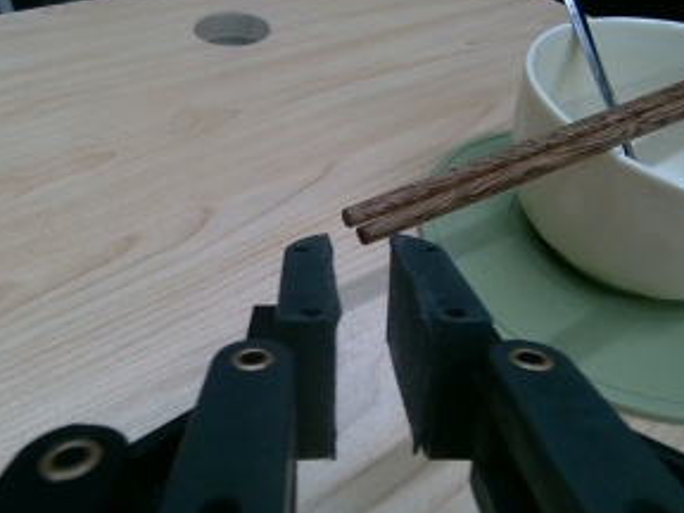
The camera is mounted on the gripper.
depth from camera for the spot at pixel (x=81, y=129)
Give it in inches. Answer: around 9.7 in
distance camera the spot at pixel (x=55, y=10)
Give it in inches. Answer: around 13.0 in
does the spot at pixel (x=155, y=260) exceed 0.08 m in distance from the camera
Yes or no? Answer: yes
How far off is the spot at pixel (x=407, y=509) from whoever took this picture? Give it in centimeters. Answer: around 14.5 cm
